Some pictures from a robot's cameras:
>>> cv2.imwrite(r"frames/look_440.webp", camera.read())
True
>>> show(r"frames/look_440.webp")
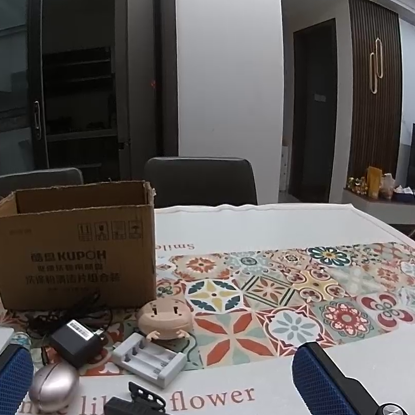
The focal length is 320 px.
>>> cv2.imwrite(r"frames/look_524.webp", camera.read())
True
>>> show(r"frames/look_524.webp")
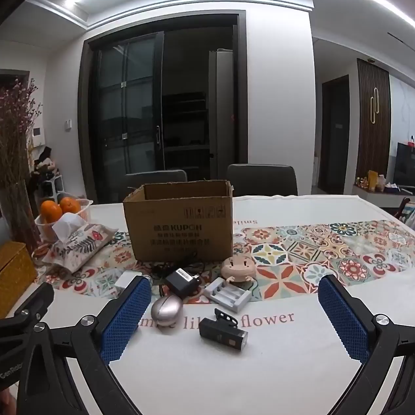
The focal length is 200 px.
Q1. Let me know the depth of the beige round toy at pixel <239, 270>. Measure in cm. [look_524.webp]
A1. Approximately 36.3 cm.

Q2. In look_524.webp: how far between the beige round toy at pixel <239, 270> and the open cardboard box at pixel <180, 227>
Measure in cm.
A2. I get 14.5 cm.

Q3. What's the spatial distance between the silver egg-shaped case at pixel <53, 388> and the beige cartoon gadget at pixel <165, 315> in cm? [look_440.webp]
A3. It comes to 15.6 cm.

